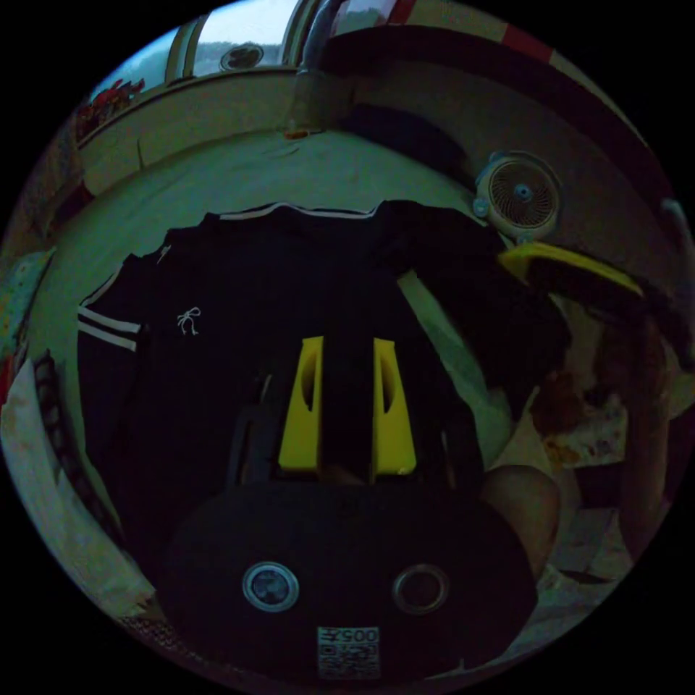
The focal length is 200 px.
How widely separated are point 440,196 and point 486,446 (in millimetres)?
846

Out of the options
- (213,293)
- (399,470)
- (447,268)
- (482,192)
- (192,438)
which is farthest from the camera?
(482,192)

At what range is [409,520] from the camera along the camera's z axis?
43 millimetres

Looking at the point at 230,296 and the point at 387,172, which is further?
the point at 387,172

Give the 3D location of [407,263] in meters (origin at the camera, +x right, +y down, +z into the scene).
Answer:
(0.111, -0.179, 0.368)

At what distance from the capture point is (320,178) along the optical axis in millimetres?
501

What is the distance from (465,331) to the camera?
1.117 feet

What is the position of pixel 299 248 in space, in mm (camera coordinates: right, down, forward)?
(-92, -189, 329)

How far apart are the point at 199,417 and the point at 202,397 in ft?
0.084

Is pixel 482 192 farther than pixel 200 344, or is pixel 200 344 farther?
pixel 482 192

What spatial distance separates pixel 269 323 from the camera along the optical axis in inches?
10.76

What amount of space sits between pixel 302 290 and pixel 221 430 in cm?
22.6

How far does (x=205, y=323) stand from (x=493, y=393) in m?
0.491

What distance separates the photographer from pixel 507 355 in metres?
0.332

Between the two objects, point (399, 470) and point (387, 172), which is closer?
point (399, 470)

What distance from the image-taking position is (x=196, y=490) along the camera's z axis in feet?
0.579

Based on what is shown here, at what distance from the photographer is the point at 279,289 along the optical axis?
29.2cm

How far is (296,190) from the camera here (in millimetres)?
448

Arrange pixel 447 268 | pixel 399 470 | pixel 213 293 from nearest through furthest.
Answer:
pixel 399 470 < pixel 213 293 < pixel 447 268

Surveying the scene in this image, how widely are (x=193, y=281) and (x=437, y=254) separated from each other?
1.519 feet

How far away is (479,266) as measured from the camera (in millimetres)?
382

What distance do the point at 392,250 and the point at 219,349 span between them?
34.3 cm

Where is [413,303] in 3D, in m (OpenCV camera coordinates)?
(0.111, -0.091, 0.347)
